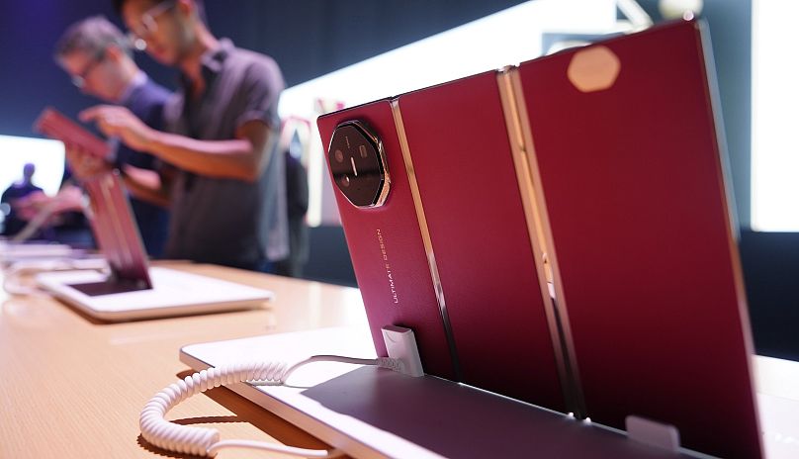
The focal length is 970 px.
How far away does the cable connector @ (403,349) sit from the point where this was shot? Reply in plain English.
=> In this image, the depth of the cable connector @ (403,349) is roughly 47.6cm.
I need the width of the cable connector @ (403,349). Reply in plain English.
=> A grasp on the cable connector @ (403,349) requires a jaw opening of about 1.5cm.
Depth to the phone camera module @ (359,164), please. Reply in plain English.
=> The phone camera module @ (359,164) has a depth from the camera of 46.4cm.
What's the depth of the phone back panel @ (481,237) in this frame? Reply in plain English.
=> The phone back panel @ (481,237) has a depth from the camera of 43.9cm.
